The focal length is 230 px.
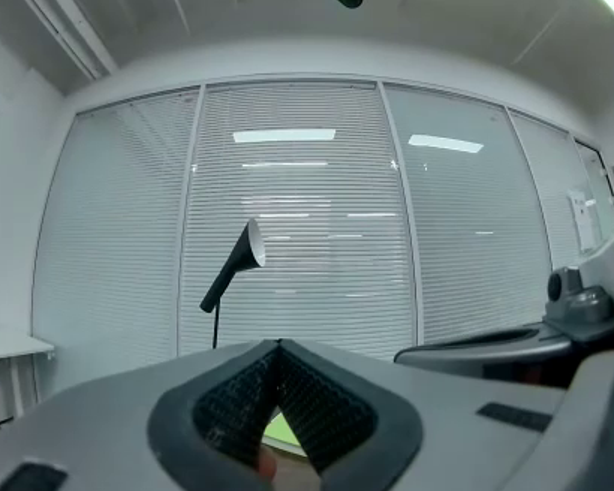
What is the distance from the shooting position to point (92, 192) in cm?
91.5

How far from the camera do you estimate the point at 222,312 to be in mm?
897

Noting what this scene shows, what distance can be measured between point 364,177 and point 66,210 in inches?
66.39

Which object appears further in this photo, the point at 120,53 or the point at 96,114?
the point at 120,53

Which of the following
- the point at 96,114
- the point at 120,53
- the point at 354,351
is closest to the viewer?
the point at 354,351

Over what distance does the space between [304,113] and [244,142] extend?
36.4 cm

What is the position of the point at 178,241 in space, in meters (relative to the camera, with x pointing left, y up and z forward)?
(0.575, 0.013, 0.918)

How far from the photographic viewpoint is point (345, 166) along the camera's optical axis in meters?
1.054

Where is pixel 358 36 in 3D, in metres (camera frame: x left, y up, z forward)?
(-0.418, 1.473, 1.247)

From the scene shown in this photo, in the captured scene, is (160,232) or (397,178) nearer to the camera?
(160,232)

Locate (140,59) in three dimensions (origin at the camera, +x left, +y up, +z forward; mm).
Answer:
(1198, 1396, 1085)

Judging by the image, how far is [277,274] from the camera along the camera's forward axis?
943 millimetres

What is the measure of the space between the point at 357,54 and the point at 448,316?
1.614m

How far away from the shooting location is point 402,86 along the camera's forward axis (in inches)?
46.40

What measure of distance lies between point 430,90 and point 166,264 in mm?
1816

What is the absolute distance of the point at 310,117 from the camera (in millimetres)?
1092

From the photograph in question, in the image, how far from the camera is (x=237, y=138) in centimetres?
104.0

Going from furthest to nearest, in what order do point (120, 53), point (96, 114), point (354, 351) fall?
1. point (120, 53)
2. point (96, 114)
3. point (354, 351)

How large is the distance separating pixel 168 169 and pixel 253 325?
87.3 cm

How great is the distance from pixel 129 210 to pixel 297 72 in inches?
47.96

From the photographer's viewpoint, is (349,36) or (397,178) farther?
(349,36)

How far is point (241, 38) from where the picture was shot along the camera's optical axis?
1.167 m

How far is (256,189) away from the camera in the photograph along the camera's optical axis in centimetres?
100.0
